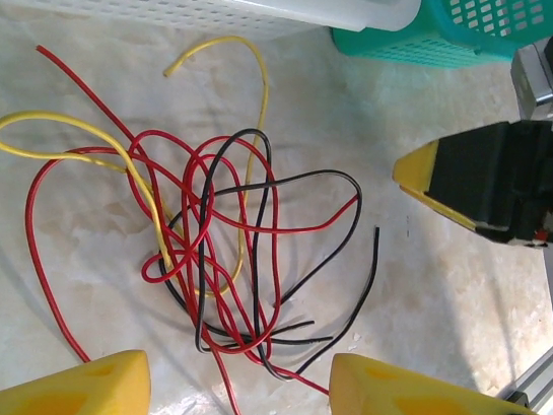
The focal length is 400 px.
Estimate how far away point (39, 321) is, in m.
0.202
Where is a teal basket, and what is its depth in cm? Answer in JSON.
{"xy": [501, 15], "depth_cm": 41.5}
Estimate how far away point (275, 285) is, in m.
0.286
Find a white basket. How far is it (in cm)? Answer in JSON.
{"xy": [258, 9], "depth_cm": 17.1}
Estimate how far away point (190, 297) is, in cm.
24.4
